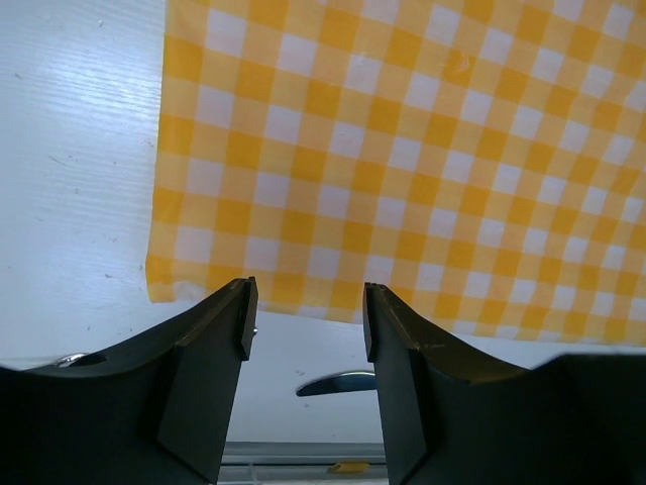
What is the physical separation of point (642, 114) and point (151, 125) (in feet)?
1.412

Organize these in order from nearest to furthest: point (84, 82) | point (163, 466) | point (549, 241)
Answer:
point (163, 466) → point (84, 82) → point (549, 241)

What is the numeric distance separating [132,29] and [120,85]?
0.038 metres

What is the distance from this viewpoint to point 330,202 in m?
0.327

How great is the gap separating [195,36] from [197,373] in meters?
0.255

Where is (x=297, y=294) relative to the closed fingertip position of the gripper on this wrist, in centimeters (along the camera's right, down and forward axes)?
(-1.5, 2.3, 18.2)

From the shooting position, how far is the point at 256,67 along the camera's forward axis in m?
0.286

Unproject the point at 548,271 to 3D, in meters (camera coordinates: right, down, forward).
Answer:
(0.226, 0.025, 0.394)

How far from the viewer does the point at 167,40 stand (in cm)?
26.6

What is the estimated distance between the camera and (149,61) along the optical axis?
275 mm

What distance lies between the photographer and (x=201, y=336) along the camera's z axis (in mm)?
95

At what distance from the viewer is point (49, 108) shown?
0.891 feet

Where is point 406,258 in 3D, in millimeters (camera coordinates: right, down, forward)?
(74, 11, 355)

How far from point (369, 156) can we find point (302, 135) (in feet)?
0.191

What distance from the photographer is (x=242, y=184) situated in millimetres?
304

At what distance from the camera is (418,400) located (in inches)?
2.80

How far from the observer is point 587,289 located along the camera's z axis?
40.9 cm

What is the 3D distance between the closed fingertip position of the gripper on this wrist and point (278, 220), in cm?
17.5

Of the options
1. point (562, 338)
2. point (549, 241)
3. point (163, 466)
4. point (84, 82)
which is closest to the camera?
point (163, 466)

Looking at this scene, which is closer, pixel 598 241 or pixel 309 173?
pixel 309 173

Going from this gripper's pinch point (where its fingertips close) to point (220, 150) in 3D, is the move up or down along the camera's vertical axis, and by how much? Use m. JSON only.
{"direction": "up", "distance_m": 0.088}

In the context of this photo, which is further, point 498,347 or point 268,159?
point 498,347

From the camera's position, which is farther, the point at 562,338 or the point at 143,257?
the point at 562,338

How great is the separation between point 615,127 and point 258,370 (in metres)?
0.401

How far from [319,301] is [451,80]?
0.212 m

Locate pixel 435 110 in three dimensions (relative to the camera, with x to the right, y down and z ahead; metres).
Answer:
(0.092, -0.111, 0.324)

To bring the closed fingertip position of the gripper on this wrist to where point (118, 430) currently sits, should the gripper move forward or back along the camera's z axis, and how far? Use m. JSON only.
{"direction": "back", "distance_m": 0.090}
